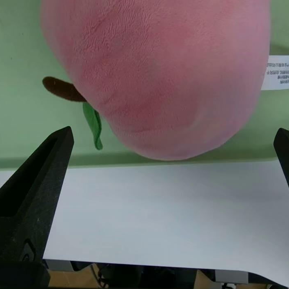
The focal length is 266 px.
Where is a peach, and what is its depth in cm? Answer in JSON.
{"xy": [155, 73], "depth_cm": 11.4}
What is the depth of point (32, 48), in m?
0.201
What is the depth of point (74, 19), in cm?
10.9
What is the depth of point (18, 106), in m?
0.228
